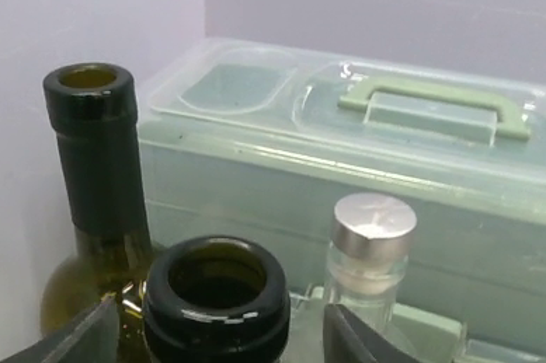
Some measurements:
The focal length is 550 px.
> If the black cap at (x=242, y=309) were pushed toward the right edge of the photo, would it get horizontally farther from the silver cap at (x=375, y=224)?
A) no
B) yes
A
> If the camera moved only as far as the black cap at (x=242, y=309) is away, would it still fall short of the silver cap at (x=375, y=224)?
A) yes
B) no
A
> If the silver cap at (x=375, y=224) started tipping sideways toward the black cap at (x=242, y=309), which side of the silver cap at (x=375, y=224), left or right as the camera sees it, would need a brace?
A) left
B) right
A
> If a torch held at the camera lights two identical objects, which ends up lit more weakly, the silver cap at (x=375, y=224) or the black cap at (x=242, y=309)?
A) the black cap
B) the silver cap
B
